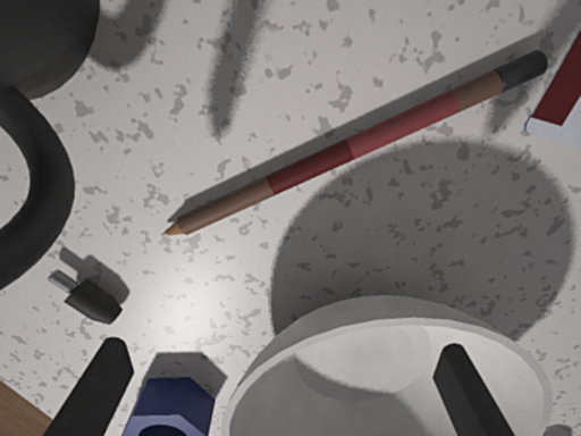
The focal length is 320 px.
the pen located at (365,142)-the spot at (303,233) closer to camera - the pen located at (365,142)
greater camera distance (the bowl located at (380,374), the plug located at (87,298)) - the bowl
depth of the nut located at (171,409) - 15.5 cm
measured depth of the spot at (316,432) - 16.8 cm
